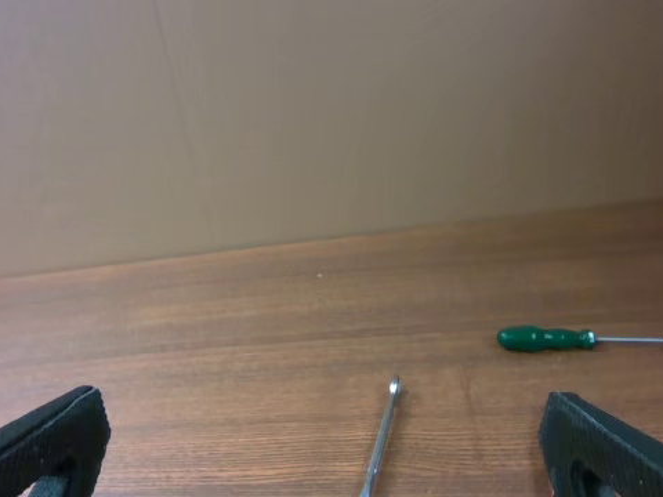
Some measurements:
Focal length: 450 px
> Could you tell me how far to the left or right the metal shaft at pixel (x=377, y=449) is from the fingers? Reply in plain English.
36 millimetres right to line up with the metal shaft at pixel (x=377, y=449).
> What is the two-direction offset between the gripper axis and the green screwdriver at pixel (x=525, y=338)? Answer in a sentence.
It's 166 millimetres right and 151 millimetres down in the gripper's frame.
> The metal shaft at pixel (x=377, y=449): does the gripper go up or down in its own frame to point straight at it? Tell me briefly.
Go down.
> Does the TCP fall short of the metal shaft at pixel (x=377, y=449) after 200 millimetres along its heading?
No
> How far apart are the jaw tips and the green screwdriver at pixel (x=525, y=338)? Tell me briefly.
Approximately 324 millimetres.
